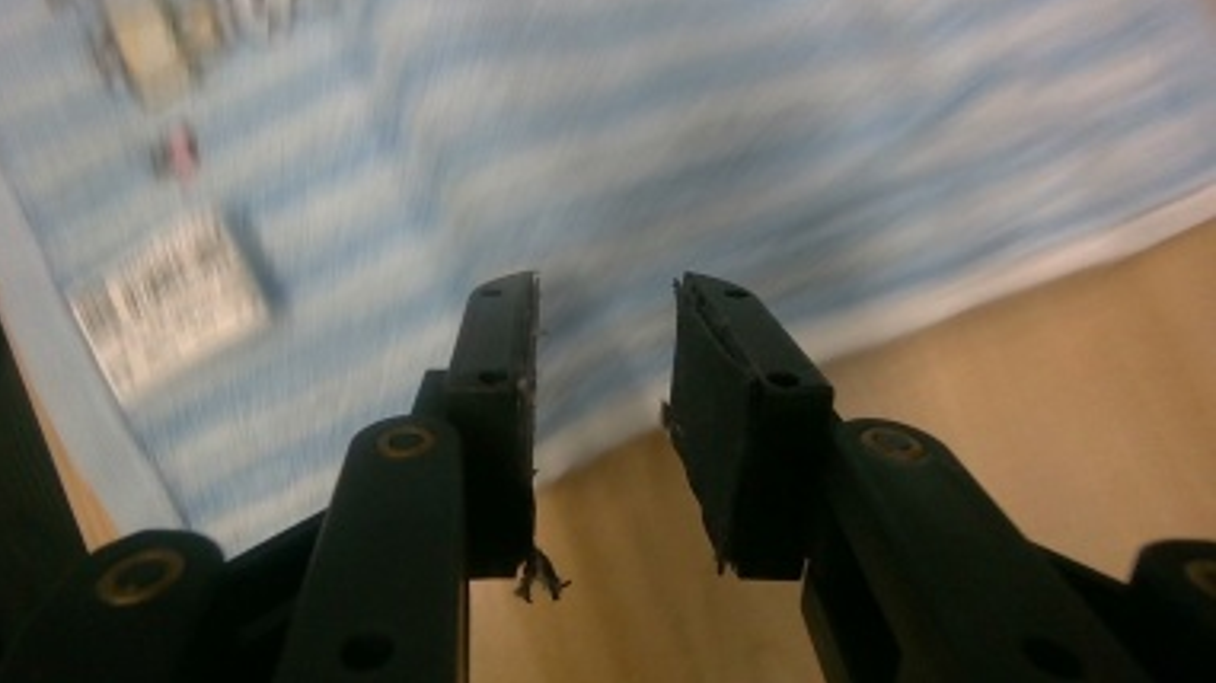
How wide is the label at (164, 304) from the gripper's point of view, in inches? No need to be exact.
1

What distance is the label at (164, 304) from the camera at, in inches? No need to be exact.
6

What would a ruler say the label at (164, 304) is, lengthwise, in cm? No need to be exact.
4

